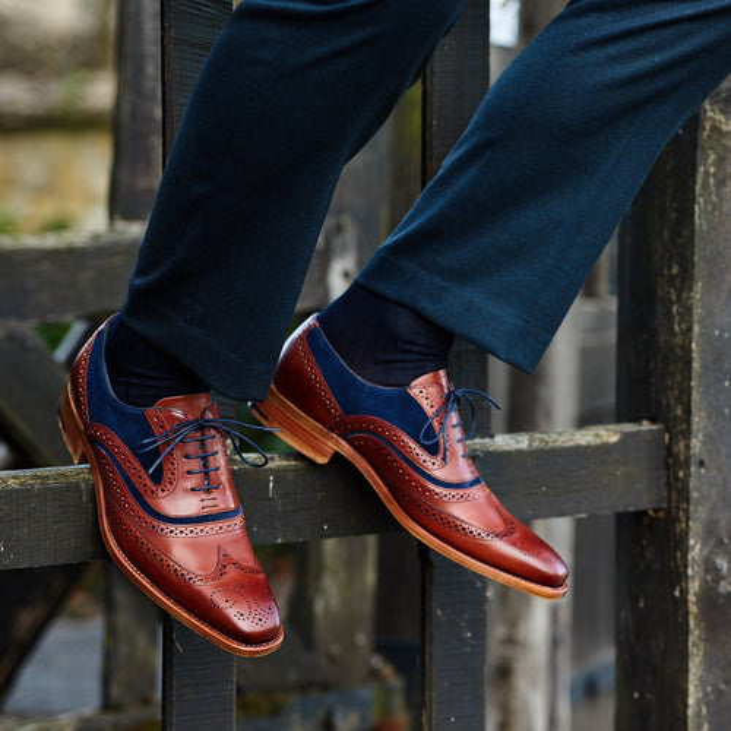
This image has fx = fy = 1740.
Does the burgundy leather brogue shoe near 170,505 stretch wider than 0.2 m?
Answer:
No.
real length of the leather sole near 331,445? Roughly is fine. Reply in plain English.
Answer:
At its longest, the leather sole near 331,445 measures roughly 0.3 m.
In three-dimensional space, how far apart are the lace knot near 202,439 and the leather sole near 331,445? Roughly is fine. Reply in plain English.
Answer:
A string stretched from the lace knot near 202,439 to the leather sole near 331,445 would measure 0.1 m.
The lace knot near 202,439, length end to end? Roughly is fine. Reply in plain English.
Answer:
The physical length of the lace knot near 202,439 comes to roughly 0.1 m.
